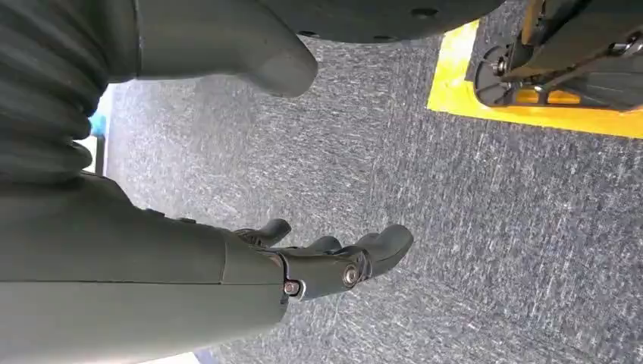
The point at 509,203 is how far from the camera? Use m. 0.51
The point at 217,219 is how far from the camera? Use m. 1.20
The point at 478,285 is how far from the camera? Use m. 0.55
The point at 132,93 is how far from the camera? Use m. 1.94
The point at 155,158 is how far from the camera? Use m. 1.67
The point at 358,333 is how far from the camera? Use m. 0.74
